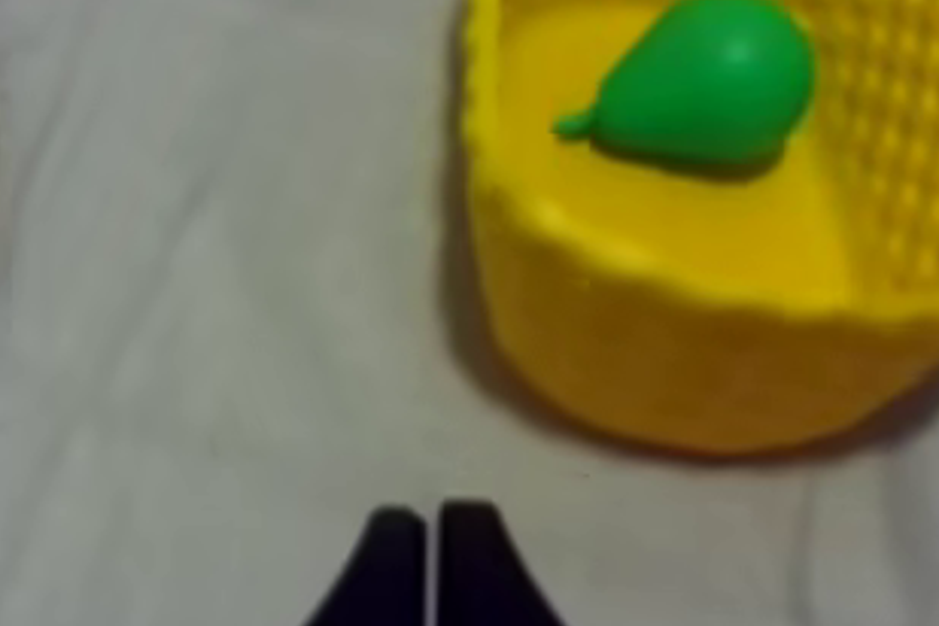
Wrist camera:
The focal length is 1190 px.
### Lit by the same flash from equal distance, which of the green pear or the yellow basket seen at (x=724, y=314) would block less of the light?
the green pear

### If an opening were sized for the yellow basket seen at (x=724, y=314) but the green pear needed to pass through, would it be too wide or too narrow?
too wide

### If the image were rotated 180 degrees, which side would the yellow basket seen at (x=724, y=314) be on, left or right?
left

